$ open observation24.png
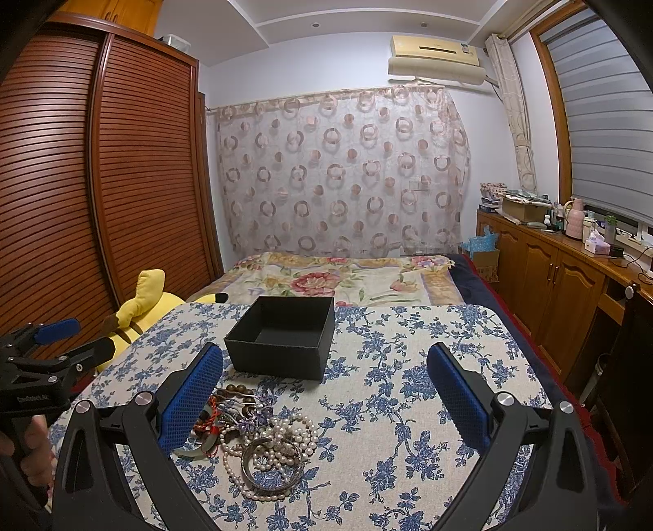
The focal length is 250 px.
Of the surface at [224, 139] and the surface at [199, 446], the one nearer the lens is the surface at [199, 446].
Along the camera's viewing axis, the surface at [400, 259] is 4.9 ft out.
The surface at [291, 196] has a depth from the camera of 7.1 ft.
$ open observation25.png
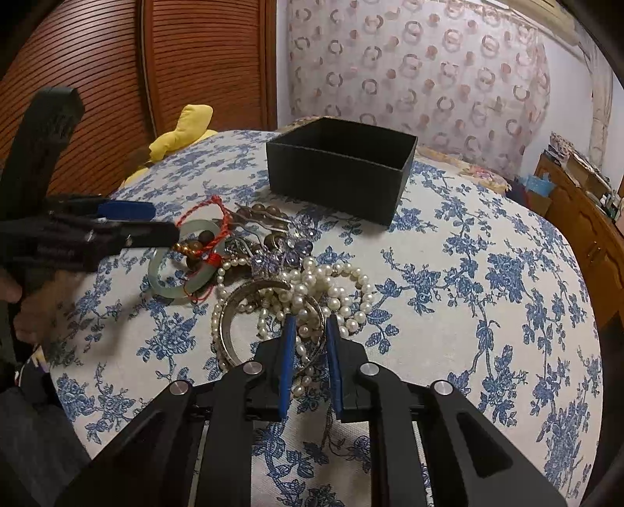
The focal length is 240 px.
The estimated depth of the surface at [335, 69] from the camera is 5.2 ft.
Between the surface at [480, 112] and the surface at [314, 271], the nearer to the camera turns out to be the surface at [314, 271].
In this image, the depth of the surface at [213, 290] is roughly 0.5 ft.
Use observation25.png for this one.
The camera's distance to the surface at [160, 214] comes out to 0.7 ft.
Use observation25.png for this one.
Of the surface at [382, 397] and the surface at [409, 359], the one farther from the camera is the surface at [409, 359].
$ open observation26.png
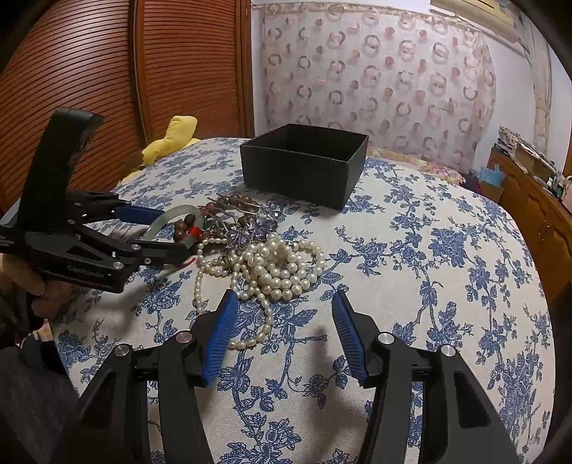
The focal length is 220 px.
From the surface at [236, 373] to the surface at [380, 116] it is 7.2 ft.
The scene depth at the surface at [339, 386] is 0.3 ft.
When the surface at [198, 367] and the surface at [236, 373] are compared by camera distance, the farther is the surface at [236, 373].
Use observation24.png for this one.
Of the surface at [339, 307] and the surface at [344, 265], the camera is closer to the surface at [339, 307].
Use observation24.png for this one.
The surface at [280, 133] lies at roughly 6.5 ft from the camera.
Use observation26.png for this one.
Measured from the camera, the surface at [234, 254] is 0.6 ft away.
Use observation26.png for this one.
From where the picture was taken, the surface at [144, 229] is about 0.7 ft away.
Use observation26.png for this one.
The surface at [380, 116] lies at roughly 5.5 ft from the camera.
